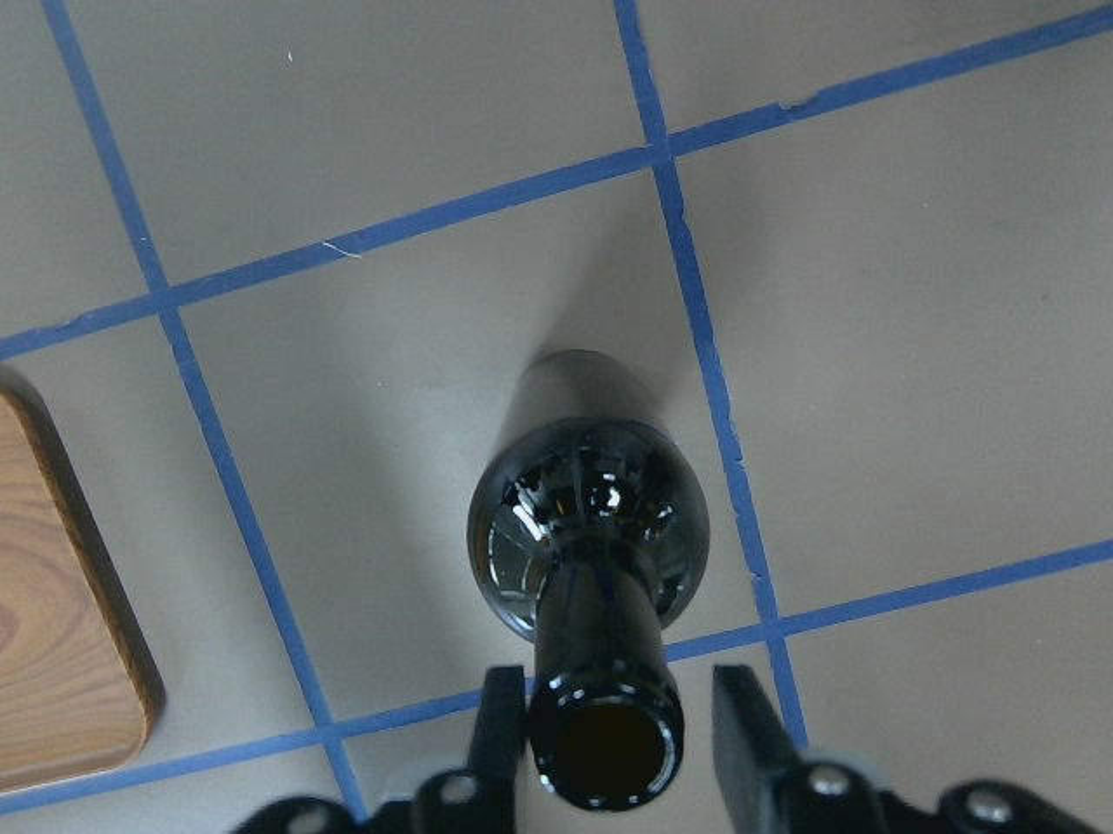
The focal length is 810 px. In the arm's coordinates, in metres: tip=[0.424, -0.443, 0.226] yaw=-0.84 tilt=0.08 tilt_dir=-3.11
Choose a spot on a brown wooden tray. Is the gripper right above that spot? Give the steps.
Brown wooden tray: at (79, 678)
Going straight down, the gripper lands at: (619, 707)
Error right in the picture ~ -0.285 m
Error up in the picture ~ -0.120 m (measured in the arm's xy plane; from this camera angle, the point appears above the landing spot)
Picture right, in the arm's axes = (cos(yaw), sin(yaw)) = (cos(-0.84), sin(-0.84)) = (0.667, -0.745)
Picture up, in the arm's axes = (-sin(yaw), cos(yaw)) = (0.745, 0.667)
Move = error right * picture right + error up * picture up = -0.285 * (0.667, -0.745) + (-0.120) * (0.745, 0.667) = (-0.279, 0.132) m
Goal = tip + move = (0.424, -0.443) + (-0.279, 0.132) = (0.145, -0.311) m
Length of the move = sqrt((-0.279)**2 + 0.132**2) = 0.309 m
Lined up (within 0.02 m)? 0.309 >= 0.02, so no
